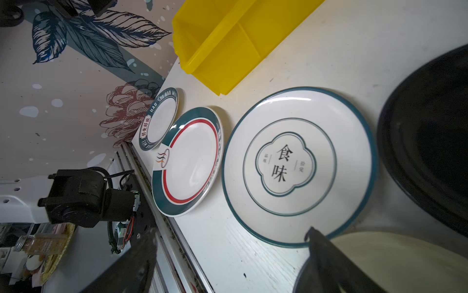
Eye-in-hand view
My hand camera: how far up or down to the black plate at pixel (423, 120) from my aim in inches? up 1.6 inches
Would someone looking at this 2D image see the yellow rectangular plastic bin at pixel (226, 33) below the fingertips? no
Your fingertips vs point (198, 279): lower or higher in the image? higher
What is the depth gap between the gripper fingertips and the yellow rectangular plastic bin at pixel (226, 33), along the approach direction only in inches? 8.6 inches
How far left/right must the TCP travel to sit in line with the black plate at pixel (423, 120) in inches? right 6.5 inches
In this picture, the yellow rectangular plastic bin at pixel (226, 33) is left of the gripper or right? left
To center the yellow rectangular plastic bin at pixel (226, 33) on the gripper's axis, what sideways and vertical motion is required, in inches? left 0.4 inches; up 4.6 inches
